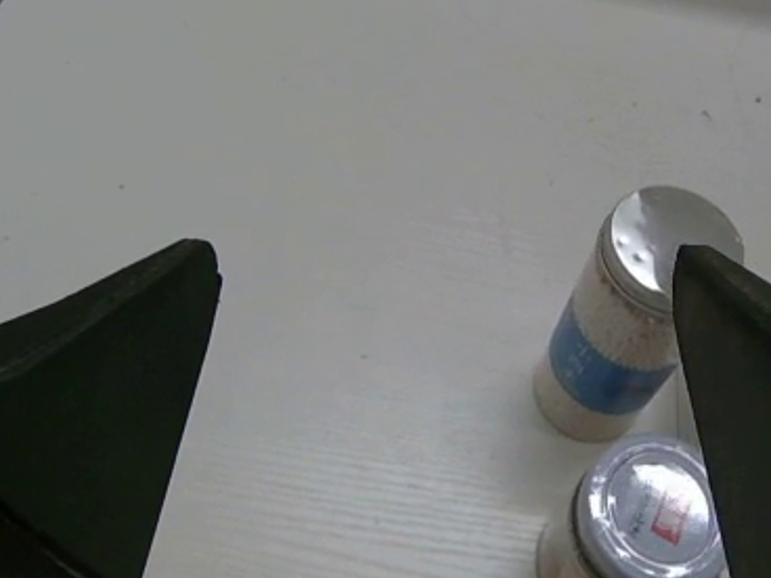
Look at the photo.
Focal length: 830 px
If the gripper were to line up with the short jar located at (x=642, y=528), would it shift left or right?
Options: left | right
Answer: right
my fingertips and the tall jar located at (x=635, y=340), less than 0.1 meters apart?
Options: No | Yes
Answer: No
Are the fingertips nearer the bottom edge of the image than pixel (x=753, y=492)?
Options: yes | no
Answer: no
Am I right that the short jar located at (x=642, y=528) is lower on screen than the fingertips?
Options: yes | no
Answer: yes
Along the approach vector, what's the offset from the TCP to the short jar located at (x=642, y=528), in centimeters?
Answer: 1.1 centimeters
